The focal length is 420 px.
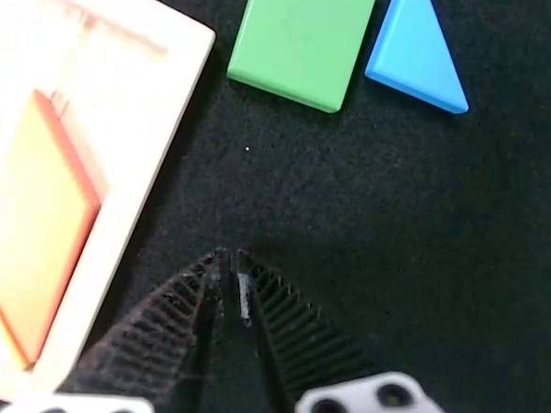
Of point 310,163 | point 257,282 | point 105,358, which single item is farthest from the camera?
point 310,163

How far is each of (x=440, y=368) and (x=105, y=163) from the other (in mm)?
132

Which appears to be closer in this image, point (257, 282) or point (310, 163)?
point (257, 282)

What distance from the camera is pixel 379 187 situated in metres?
0.142

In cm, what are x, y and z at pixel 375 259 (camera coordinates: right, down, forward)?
(3.4, 1.8, 14.4)

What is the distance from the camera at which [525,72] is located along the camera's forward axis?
0.148 m

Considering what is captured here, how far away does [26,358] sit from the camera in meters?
0.121

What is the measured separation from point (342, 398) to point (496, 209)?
0.342ft

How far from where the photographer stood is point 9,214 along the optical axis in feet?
0.380

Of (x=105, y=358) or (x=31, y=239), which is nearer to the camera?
(x=105, y=358)

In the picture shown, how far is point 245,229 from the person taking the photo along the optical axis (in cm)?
13.5

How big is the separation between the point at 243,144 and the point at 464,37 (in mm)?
82

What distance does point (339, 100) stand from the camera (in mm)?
129

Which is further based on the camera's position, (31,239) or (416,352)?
(416,352)

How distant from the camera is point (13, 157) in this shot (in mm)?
114

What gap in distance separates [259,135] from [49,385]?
0.097m

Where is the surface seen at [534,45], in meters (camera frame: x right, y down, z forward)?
(0.089, -0.055, 0.148)

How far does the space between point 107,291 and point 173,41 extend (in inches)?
3.03

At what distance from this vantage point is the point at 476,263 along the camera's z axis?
5.96 inches

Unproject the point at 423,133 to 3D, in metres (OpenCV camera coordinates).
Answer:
(0.049, -0.025, 0.144)

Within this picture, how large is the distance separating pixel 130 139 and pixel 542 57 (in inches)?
5.56

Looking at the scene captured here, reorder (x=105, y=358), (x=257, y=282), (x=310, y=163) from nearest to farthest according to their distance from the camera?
1. (x=105, y=358)
2. (x=257, y=282)
3. (x=310, y=163)

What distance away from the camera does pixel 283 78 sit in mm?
125
